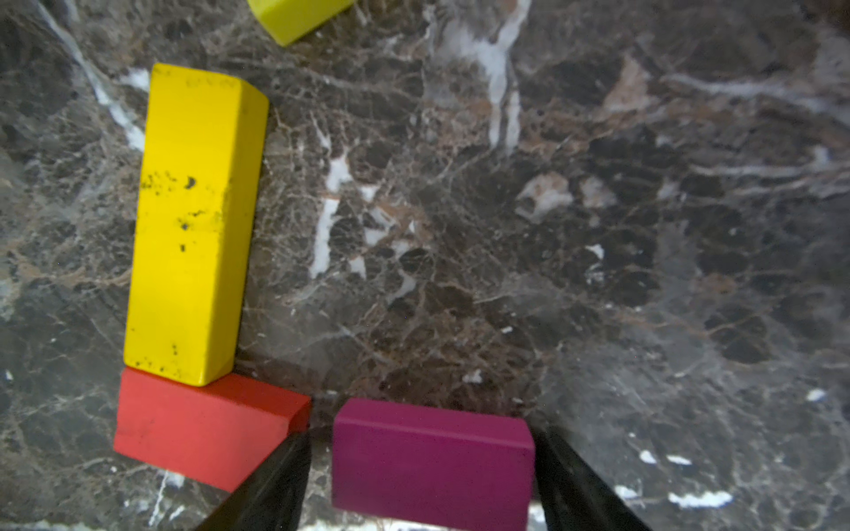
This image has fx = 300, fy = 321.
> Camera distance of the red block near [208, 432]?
Roughly 9.6 centimetres
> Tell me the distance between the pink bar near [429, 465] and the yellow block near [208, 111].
Roughly 11.8 centimetres
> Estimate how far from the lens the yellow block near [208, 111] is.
Roughly 8.8 centimetres
